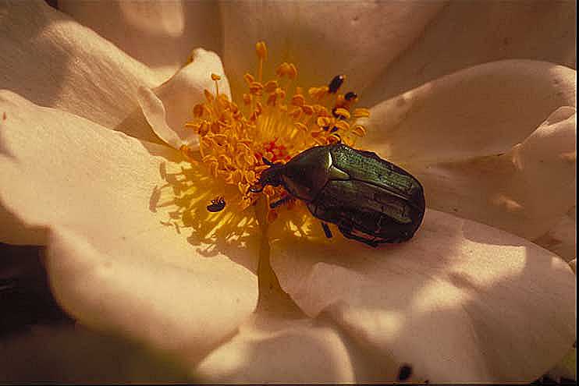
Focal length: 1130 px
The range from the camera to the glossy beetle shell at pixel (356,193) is thirteen centimetres.
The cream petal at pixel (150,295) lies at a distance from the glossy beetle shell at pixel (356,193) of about three centimetres.
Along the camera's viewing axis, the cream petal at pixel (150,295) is eleven centimetres out.
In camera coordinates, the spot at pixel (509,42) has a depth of fourteen centimetres.
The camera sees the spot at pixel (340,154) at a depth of thirteen centimetres.
